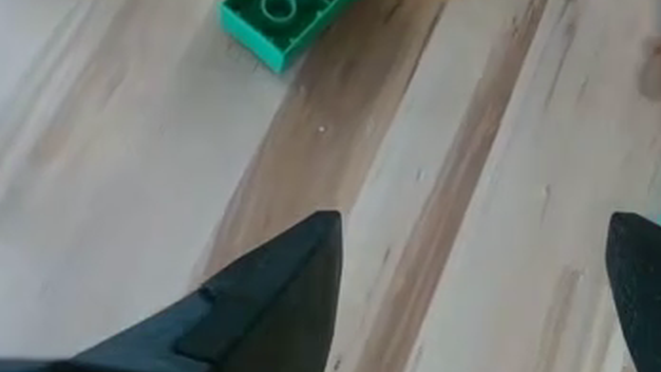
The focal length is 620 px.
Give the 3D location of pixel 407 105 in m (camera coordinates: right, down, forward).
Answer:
(0.033, -0.035, 0.261)

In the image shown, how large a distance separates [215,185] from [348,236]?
5.5 centimetres

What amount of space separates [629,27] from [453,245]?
146 millimetres

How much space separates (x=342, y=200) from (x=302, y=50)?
62 mm

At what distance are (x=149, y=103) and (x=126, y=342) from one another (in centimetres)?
19.4

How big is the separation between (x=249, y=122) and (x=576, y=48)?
0.16 m

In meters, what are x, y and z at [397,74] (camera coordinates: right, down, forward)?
(0.029, -0.048, 0.263)

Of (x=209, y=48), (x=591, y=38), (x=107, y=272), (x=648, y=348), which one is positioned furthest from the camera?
(x=591, y=38)

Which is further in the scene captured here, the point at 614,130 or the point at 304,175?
the point at 614,130

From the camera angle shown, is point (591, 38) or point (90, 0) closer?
point (90, 0)

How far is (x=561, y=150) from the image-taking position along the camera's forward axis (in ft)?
0.87

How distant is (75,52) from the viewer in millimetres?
249

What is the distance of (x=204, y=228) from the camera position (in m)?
0.24

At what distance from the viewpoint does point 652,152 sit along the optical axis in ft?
0.89

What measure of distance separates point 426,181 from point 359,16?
7.8cm

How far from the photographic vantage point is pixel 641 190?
267 mm

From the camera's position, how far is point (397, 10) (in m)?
0.27

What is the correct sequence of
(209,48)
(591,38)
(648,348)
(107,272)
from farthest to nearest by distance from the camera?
1. (591,38)
2. (209,48)
3. (107,272)
4. (648,348)

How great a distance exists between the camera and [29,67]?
0.807 feet

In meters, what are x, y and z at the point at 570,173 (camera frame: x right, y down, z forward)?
(0.108, -0.005, 0.264)

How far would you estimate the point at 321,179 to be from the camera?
251 mm

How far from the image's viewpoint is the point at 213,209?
24.4 centimetres

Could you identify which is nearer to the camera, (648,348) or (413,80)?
(648,348)
